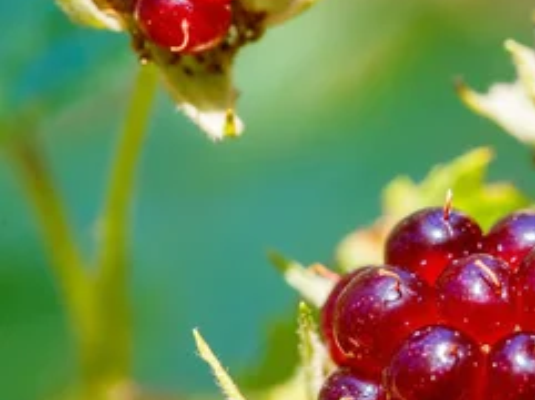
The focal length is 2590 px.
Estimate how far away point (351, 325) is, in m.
0.115
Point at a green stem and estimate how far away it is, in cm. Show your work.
Pixel: (120, 238)
Edge pixels: (105, 378), (140, 65)
Apparent span = √((140 − 105)² + (378 − 65)²) = 315 px
Real span ≈ 1.8 cm
Depth = focal length × real span ÷ apparent span = 2590 × 1.8 ÷ 315 = 14.8 cm
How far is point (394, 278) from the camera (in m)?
0.114
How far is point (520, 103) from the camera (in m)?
0.137
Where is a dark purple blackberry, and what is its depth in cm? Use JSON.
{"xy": [473, 370], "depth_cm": 11.3}
